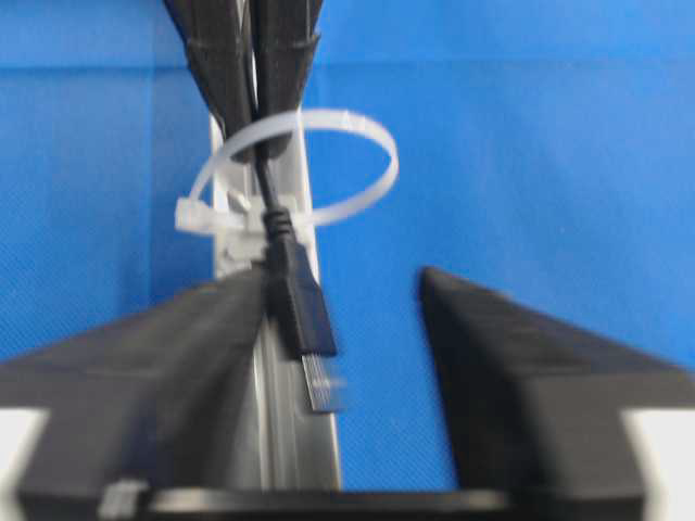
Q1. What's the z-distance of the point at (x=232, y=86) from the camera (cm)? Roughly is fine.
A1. 16 cm.

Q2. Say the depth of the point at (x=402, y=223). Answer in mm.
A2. 229 mm.

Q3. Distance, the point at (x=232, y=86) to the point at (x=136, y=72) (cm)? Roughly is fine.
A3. 11 cm.

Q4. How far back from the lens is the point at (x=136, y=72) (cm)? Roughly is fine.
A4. 25 cm.

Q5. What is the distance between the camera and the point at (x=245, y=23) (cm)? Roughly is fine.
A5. 16 cm.

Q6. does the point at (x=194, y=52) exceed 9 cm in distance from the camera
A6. Yes.

